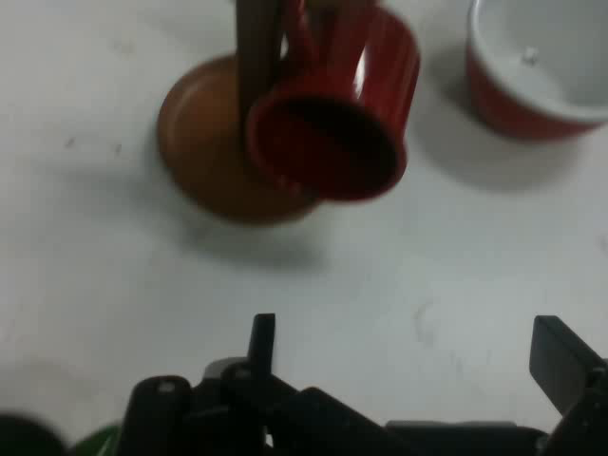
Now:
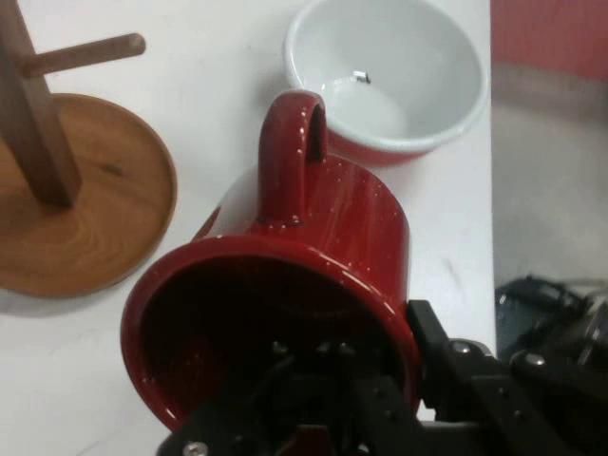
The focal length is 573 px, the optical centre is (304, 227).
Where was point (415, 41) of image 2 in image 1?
[588, 27]
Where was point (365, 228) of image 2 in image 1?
moved
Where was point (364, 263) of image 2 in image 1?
moved
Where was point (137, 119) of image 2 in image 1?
hidden
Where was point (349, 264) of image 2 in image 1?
moved
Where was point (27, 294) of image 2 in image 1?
[228, 214]
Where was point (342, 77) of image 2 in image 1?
[509, 58]
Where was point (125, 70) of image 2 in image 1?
hidden
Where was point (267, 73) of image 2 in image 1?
[437, 50]
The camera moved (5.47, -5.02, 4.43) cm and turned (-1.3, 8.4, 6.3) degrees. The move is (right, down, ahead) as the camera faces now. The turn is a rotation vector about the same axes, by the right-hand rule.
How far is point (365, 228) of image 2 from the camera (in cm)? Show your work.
Same point in image 1: it moved, so can't triangulate
Depth by eye ≈ 16.0 cm
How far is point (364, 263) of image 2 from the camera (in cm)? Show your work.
Same point in image 1: it moved, so can't triangulate
Depth by eye ≈ 14.5 cm
